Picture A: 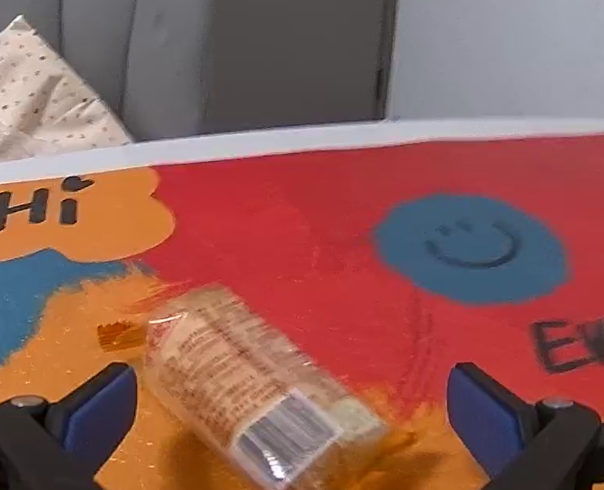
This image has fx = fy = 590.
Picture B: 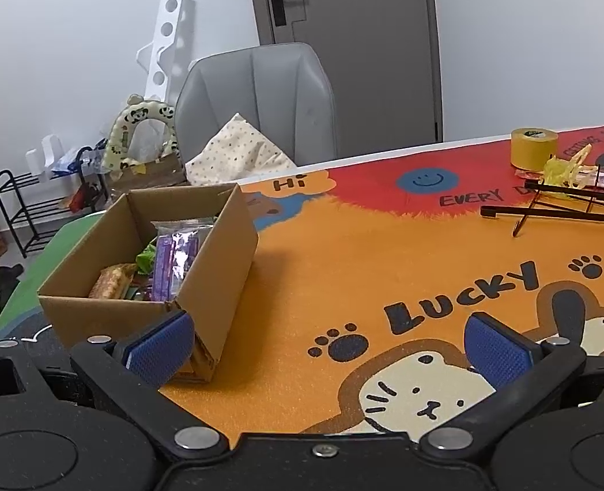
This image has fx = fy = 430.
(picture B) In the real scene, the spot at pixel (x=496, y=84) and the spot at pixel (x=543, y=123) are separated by 34 cm, point to point.
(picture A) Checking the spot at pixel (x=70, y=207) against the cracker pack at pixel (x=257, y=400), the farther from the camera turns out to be the spot at pixel (x=70, y=207).
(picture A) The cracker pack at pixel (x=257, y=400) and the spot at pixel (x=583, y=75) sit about 100 cm from each other.
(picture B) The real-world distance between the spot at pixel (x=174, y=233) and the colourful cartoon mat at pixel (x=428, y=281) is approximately 26 cm.
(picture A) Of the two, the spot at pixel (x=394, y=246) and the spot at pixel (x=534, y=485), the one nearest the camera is the spot at pixel (x=534, y=485).
